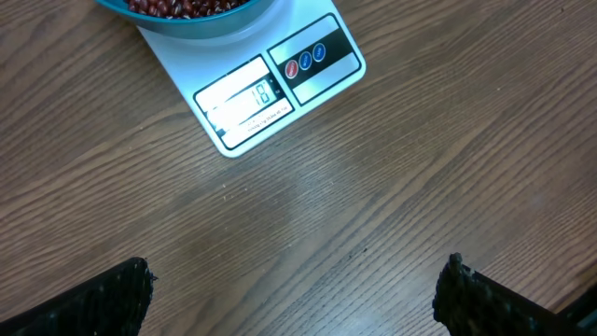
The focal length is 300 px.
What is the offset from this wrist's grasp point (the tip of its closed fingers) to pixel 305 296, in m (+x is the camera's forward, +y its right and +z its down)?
(0.183, 0.007, 0.083)

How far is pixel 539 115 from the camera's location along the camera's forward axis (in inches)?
12.17

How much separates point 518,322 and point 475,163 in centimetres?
27.2

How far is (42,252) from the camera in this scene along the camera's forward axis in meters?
0.253

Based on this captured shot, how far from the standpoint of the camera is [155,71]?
266 mm

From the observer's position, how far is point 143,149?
26.4 centimetres

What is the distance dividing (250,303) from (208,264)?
0.052m

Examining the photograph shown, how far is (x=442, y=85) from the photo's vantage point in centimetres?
29.8

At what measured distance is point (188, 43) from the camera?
24.8 cm

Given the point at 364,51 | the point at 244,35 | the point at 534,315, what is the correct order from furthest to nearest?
the point at 364,51
the point at 244,35
the point at 534,315

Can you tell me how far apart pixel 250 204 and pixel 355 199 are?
0.098 meters

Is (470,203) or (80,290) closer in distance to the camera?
(80,290)

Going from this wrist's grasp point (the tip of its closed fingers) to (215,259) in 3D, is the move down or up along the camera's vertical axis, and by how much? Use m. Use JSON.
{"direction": "down", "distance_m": 0.047}

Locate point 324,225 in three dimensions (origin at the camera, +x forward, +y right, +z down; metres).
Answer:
(0.281, 0.023, 0.052)

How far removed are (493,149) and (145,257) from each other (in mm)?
346

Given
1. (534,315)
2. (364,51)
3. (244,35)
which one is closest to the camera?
(534,315)

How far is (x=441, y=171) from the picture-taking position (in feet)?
0.970

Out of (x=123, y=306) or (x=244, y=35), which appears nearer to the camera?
(x=123, y=306)

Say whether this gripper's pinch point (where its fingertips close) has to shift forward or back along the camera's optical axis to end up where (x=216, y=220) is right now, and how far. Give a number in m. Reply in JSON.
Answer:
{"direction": "forward", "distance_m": 0.175}

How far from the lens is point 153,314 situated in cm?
26.2

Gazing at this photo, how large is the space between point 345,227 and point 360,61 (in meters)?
0.152

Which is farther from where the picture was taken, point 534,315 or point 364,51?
point 364,51

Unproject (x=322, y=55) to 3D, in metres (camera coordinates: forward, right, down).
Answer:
(0.265, 0.020, -0.099)

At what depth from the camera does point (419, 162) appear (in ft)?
0.962

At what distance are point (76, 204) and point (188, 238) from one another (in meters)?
0.098

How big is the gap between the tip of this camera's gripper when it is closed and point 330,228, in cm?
19.0

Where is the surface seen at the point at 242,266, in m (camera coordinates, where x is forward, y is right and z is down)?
(0.272, -0.051, 0.088)
